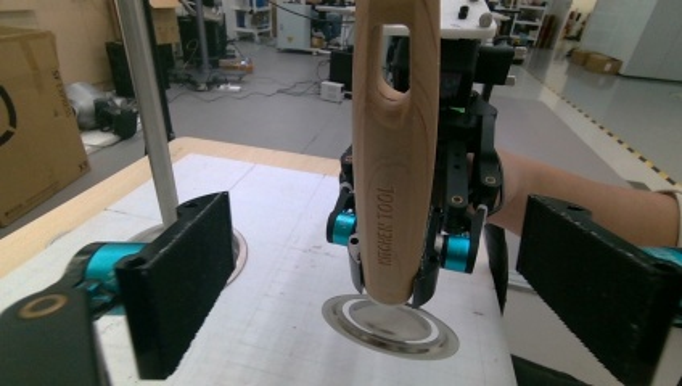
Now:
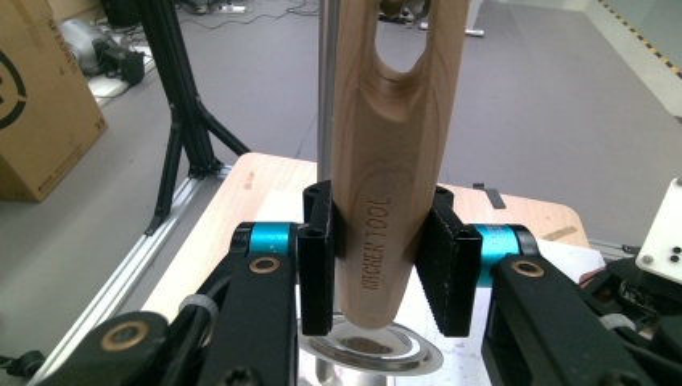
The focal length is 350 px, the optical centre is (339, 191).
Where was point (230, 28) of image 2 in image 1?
[225, 101]
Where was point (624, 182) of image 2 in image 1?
hidden
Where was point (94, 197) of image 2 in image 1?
hidden
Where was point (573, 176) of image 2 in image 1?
hidden
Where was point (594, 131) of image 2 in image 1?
hidden
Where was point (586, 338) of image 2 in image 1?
on the gripper
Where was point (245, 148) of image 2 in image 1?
hidden
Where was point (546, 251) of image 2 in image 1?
hidden
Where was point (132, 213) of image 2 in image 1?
hidden
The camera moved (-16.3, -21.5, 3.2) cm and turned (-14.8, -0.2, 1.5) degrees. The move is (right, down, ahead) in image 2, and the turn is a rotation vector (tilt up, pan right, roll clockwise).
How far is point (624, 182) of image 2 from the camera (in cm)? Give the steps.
Same point in image 1: hidden, so can't triangulate
Depth by eye ≈ 155.7 cm
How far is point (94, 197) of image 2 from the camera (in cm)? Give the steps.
Same point in image 1: hidden, so can't triangulate
Depth by eye ≈ 134.3 cm
